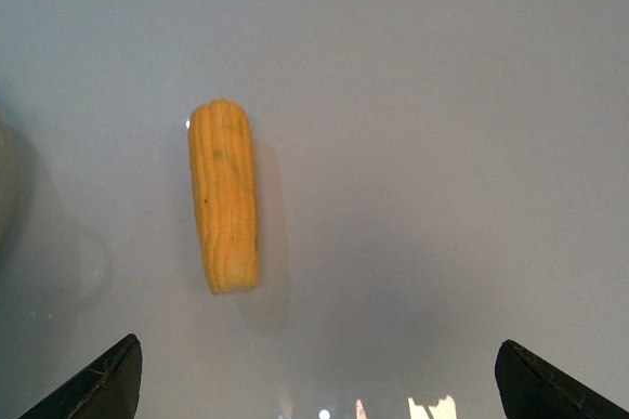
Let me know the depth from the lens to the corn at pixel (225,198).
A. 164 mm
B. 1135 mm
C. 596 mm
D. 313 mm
D

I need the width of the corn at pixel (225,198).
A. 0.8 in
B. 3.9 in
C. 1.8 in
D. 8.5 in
C

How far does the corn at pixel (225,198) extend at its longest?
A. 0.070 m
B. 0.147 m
B

